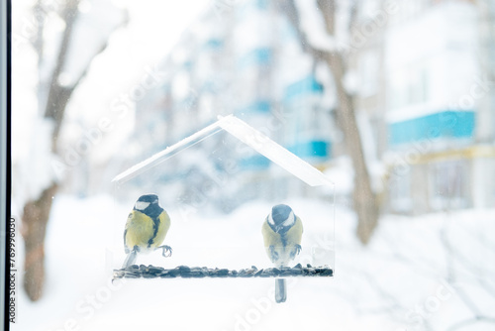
Give me the range from the camera to the great tit bird at (x=282, y=241). No need to be exact.
0.85 metres from the camera.
